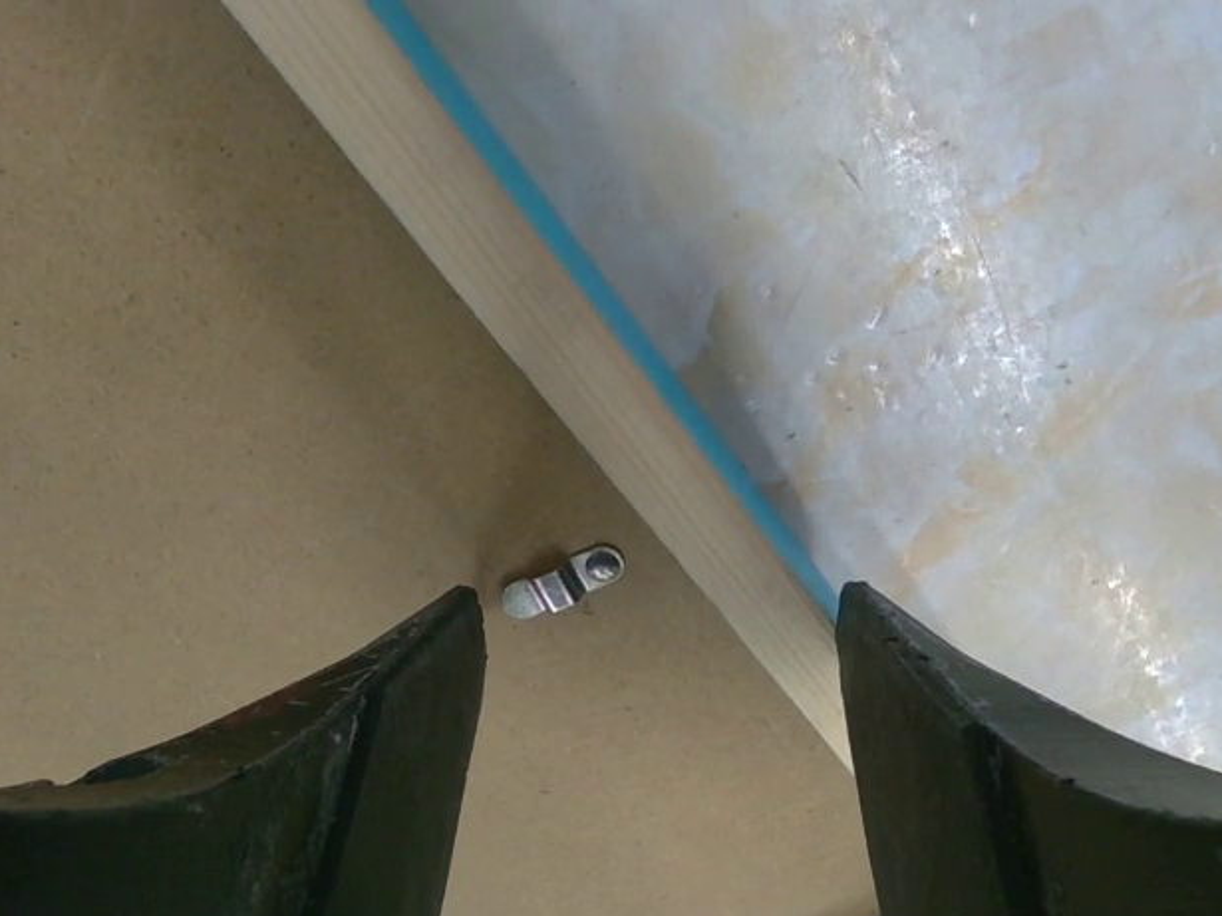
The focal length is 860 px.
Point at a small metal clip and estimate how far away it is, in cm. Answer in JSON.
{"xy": [543, 595], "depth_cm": 15.6}
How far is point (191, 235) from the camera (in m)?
0.126
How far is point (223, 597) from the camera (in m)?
0.153
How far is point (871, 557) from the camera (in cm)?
16.5
